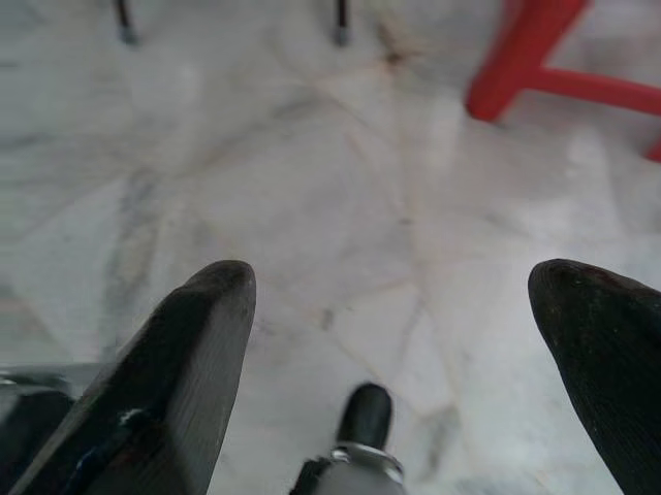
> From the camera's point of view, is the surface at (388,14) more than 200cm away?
No
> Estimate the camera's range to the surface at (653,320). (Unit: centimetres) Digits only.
6.5
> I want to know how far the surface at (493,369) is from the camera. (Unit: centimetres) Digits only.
63.0
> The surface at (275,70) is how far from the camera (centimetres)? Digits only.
81.8
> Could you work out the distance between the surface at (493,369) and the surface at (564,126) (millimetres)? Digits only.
487
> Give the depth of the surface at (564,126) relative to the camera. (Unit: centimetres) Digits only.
79.2
